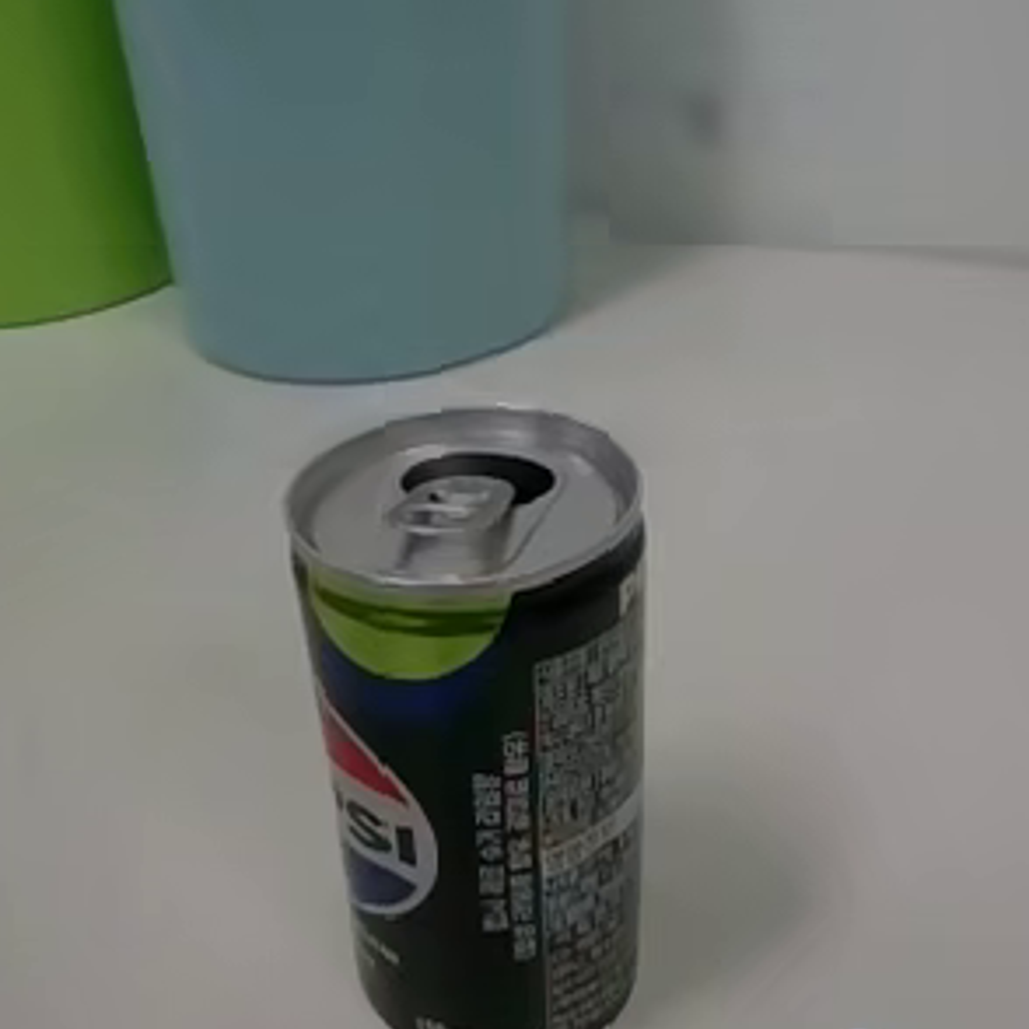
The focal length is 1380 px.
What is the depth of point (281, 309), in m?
0.464
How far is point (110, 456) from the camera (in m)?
0.453
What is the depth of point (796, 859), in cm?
27.2
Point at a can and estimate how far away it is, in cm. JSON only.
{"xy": [477, 628], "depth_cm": 18.5}
